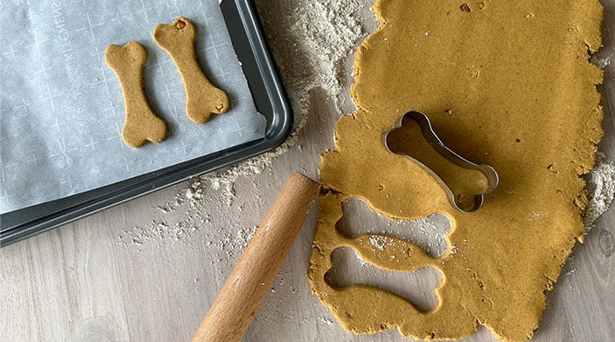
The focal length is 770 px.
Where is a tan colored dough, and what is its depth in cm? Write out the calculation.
Location: (135, 95)
Edges: (122, 46), (144, 143)
Size in pixels = √((144 - 122)² + (143 - 46)²) = 99 px
Real size ≈ 7.7 cm
Distance = focal length · real size / size in pixels = 770 · 7.7 / 99 = 59.9 cm
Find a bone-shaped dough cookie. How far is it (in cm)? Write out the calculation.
Location: (190, 70)
Edges: (169, 24), (211, 115)
Size in pixels = √((211 - 169)² + (115 - 24)²) = 100 px
Real size ≈ 7.9 cm
Distance = focal length · real size / size in pixels = 770 · 7.9 / 100 = 60.8 cm
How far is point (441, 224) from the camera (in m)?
0.620
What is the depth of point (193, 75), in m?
0.599
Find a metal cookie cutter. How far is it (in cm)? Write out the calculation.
Location: (449, 157)
Edges: (401, 116), (485, 194)
Size in pixels = √((485 - 401)² + (194 - 116)²) = 115 px
Real size ≈ 9.0 cm
Distance = focal length · real size / size in pixels = 770 · 9.0 / 115 = 60.3 cm
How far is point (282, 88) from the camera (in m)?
0.598
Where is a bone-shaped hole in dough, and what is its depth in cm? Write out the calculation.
Location: (383, 279)
Edges: (331, 263), (435, 292)
Size in pixels = √((435 - 331)² + (292 - 263)²) = 108 px
Real size ≈ 8.7 cm
Distance = focal length · real size / size in pixels = 770 · 8.7 / 108 = 62.0 cm
